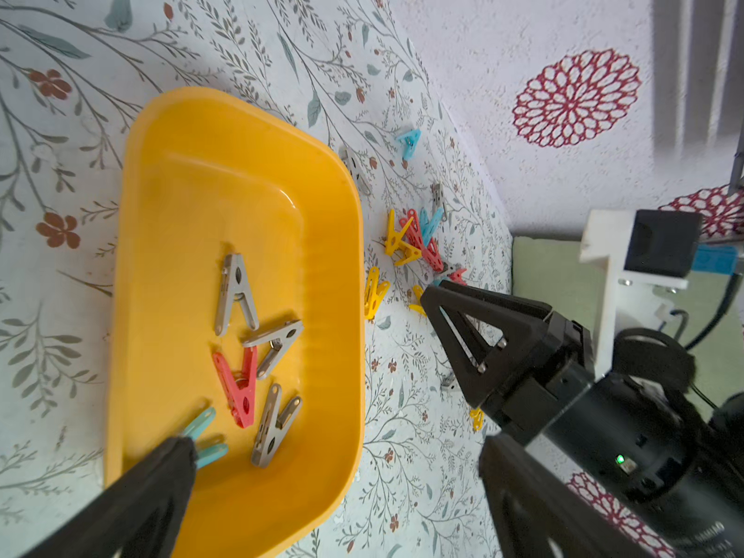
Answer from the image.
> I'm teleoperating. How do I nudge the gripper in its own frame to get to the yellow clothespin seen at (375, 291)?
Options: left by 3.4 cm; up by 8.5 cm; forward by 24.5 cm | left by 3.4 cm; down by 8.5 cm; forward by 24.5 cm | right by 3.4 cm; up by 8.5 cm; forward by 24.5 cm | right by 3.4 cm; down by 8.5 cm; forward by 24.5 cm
right by 3.4 cm; down by 8.5 cm; forward by 24.5 cm
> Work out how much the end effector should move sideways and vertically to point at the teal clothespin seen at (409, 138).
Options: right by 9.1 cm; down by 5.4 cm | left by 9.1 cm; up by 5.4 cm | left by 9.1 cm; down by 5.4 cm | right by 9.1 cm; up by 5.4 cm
right by 9.1 cm; up by 5.4 cm
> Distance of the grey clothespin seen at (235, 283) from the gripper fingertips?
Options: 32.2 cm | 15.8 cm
15.8 cm
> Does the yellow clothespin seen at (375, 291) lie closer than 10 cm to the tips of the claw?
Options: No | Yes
No
